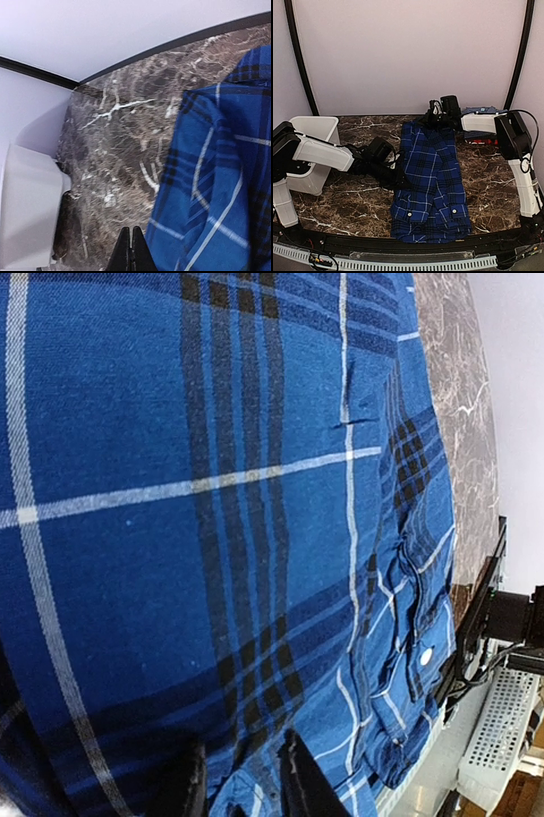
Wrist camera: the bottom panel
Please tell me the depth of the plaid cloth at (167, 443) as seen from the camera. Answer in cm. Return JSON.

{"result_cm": 7.9}

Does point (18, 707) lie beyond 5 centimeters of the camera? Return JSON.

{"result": true}

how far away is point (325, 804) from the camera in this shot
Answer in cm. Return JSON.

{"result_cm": 6.3}

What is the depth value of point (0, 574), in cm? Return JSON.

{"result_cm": 5.7}

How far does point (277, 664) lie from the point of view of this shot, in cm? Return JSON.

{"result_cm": 11.4}

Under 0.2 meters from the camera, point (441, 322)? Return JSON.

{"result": false}

